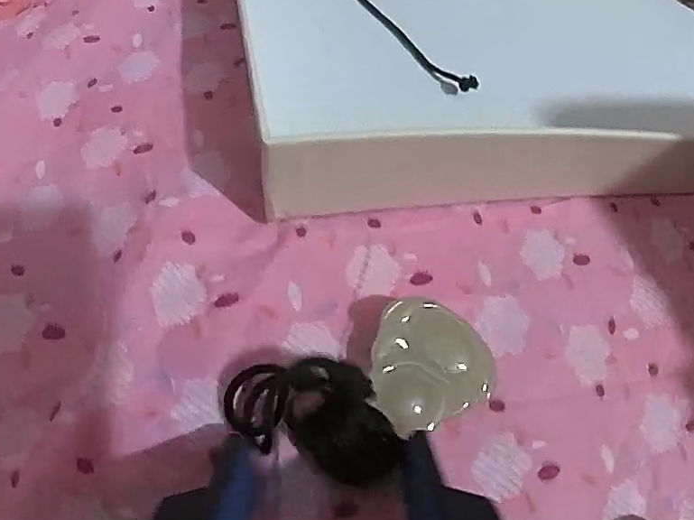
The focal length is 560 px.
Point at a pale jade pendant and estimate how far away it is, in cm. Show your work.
Pixel: (430, 362)
Edge pixels: (390, 302), (454, 416)
Apparent span = √((454 - 390)² + (416 - 302)²) = 131 px
Physical span ≈ 3.3 cm
Distance = focal length × physical span / apparent span = 560 × 3.3 / 131 = 14.1 cm
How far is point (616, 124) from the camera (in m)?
0.184
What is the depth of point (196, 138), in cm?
16.5
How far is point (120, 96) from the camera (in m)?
0.171
